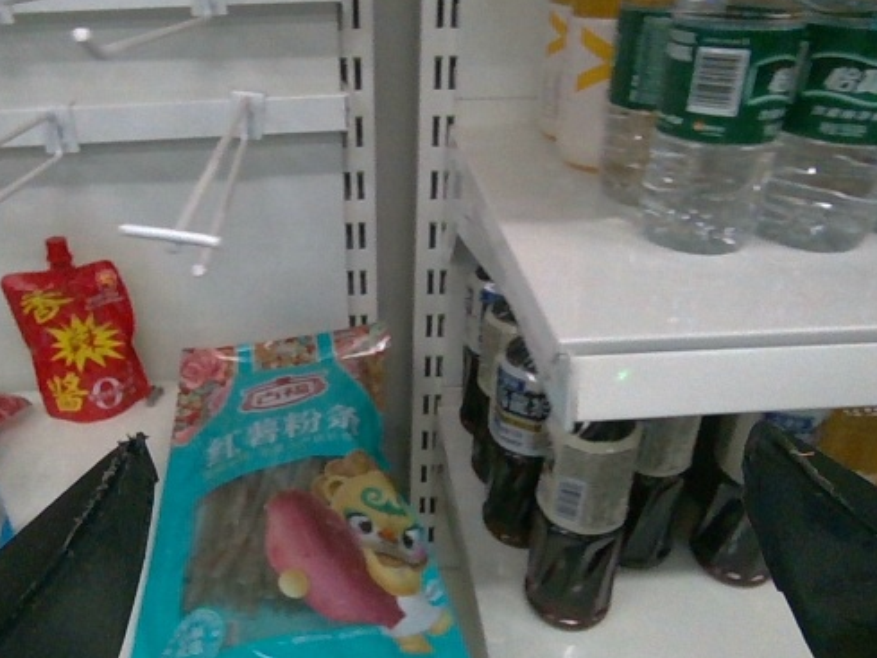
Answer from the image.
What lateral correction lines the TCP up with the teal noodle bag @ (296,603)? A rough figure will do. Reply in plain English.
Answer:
My estimate is 6 cm to the left.
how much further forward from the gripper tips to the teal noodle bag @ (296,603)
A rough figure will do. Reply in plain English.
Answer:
Something like 21 cm.
